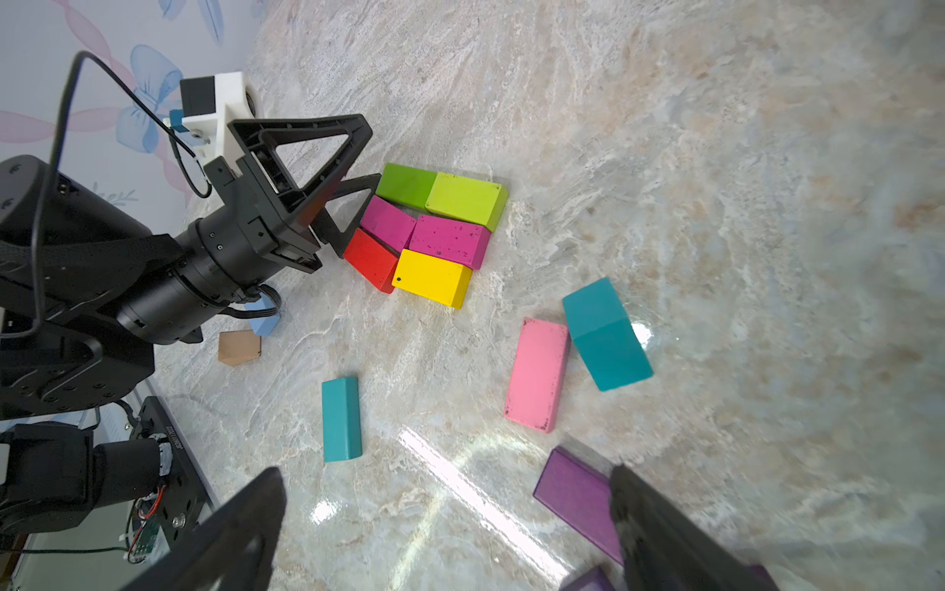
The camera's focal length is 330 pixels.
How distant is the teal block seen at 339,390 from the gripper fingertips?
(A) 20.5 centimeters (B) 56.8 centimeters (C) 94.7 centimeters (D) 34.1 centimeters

A

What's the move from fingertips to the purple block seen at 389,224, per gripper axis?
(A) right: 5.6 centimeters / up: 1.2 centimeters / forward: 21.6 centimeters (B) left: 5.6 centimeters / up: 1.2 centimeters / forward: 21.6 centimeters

B

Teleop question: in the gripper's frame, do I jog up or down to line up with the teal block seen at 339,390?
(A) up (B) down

B

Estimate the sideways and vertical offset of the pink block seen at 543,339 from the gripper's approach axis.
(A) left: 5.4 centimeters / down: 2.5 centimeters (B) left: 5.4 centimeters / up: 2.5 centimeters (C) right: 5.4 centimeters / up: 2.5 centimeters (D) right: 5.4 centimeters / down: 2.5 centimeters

D

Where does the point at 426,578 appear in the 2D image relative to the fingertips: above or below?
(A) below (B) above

A

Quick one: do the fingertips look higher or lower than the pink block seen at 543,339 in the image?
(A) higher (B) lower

B

